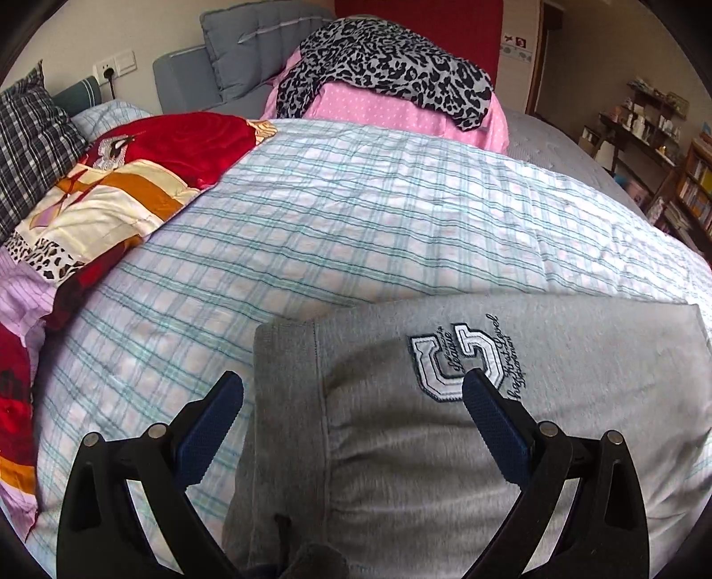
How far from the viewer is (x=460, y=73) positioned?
530 mm

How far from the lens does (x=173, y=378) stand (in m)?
0.16

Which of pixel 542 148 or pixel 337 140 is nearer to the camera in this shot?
pixel 337 140

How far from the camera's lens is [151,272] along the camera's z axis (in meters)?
0.21

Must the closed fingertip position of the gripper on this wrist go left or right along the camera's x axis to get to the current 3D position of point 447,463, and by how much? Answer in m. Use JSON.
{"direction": "right", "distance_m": 0.051}

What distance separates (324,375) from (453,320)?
10.3cm

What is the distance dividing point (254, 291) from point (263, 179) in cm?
18.3

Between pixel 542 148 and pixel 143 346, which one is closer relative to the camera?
pixel 143 346

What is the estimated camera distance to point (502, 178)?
0.34 metres

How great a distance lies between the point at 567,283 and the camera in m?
0.24

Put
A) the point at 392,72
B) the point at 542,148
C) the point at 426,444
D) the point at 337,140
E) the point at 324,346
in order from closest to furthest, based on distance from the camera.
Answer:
the point at 426,444 → the point at 324,346 → the point at 337,140 → the point at 392,72 → the point at 542,148

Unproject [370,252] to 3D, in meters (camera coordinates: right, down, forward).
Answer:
(0.017, -0.038, 0.249)

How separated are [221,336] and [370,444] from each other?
12.7cm

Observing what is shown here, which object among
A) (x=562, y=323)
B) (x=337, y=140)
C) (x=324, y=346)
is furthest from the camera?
(x=337, y=140)

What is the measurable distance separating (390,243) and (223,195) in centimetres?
21.2

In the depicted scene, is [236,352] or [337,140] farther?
[337,140]

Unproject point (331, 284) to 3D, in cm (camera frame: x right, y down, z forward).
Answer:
(-1.7, -0.7, 22.1)

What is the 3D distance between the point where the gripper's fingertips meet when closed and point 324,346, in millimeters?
38

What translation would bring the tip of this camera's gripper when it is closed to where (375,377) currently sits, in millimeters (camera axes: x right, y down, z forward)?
(14, 15, 28)

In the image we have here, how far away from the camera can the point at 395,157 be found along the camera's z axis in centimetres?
34.8

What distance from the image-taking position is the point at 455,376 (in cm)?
16.4

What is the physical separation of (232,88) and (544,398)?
3.955ft

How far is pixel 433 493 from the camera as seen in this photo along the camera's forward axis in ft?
0.36

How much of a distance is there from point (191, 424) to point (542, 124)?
8.549ft

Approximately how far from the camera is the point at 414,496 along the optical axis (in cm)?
10.7

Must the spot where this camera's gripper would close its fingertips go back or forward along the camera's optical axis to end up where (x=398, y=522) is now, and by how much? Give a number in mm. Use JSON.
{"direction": "back", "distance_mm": 30}

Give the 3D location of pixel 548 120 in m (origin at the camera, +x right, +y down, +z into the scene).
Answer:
(3.320, -2.934, 3.042)
